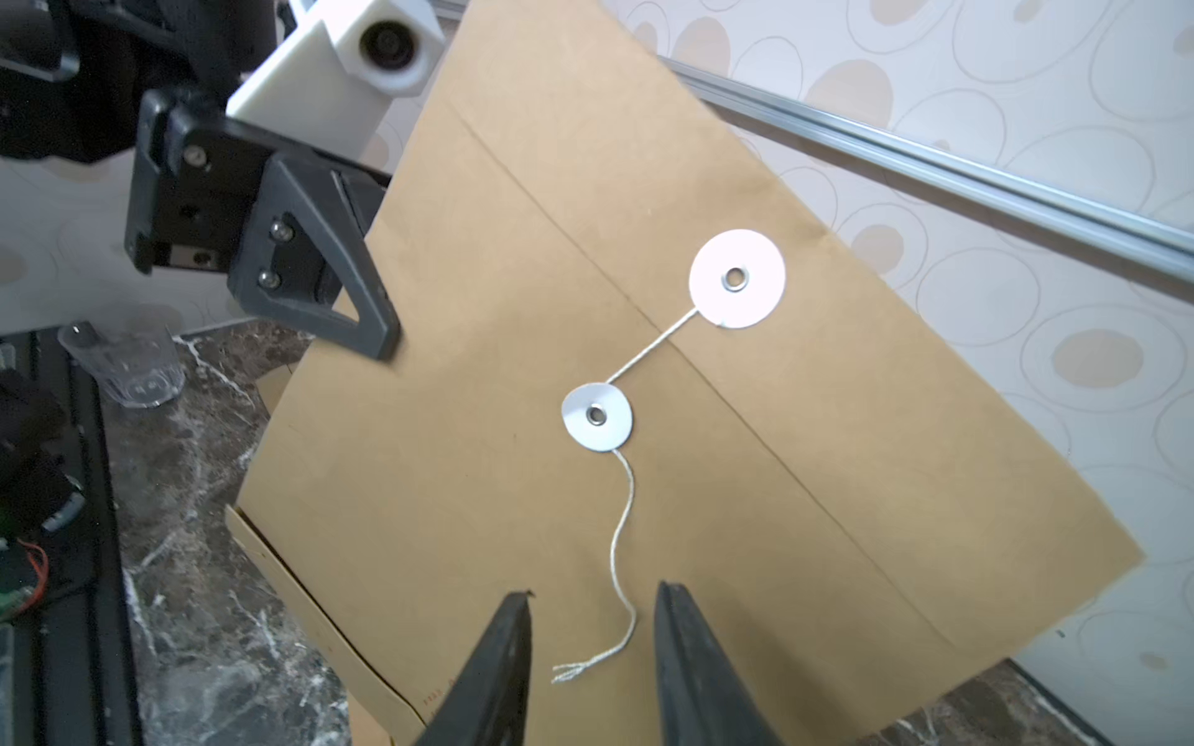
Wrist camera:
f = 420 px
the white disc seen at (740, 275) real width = 2.6 cm
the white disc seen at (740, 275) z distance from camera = 12.2 cm
